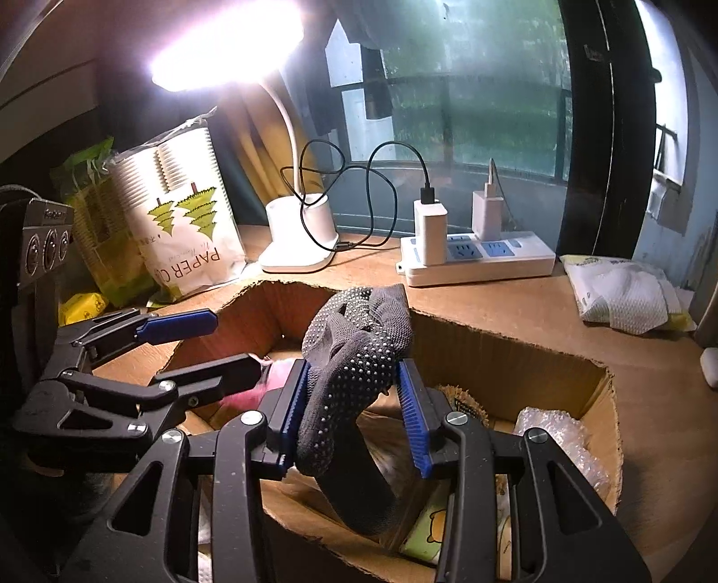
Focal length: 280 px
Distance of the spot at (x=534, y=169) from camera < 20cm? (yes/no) No
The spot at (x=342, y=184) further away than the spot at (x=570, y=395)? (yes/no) Yes
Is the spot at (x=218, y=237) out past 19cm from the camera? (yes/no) Yes
